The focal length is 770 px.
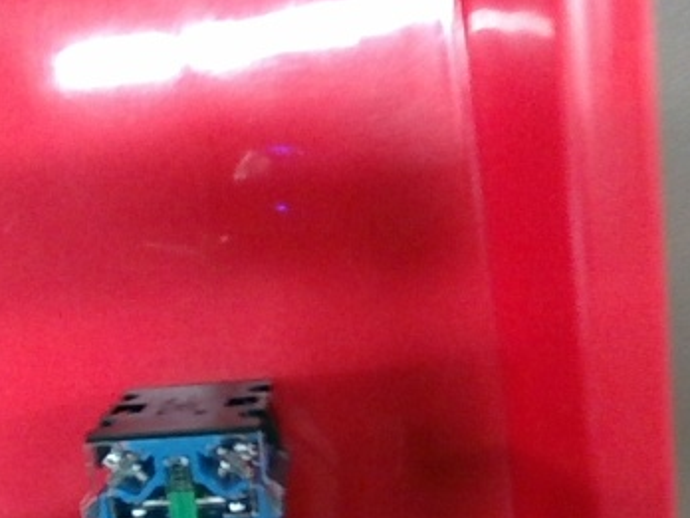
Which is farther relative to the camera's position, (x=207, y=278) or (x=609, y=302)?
(x=207, y=278)

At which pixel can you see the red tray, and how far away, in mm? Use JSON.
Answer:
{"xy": [564, 235], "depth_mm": 137}

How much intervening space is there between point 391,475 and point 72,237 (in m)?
0.084

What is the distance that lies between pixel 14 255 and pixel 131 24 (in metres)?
0.051

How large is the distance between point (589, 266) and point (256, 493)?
70 mm

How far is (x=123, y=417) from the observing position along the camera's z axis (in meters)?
0.141

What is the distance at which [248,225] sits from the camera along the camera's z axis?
0.505 ft

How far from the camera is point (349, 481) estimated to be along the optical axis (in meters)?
0.164

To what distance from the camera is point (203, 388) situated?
0.506 feet

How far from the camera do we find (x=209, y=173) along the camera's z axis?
0.152 m

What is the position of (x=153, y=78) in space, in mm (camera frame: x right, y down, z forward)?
(-37, -35, 148)

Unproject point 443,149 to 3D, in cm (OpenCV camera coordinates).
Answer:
(1.9, -2.1, 15.3)

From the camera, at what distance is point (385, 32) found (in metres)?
0.149

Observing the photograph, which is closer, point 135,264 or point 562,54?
point 562,54

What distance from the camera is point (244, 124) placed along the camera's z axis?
0.493 feet

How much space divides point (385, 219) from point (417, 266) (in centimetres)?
1.2

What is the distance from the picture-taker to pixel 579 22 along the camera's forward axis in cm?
12.7

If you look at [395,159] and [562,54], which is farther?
[395,159]
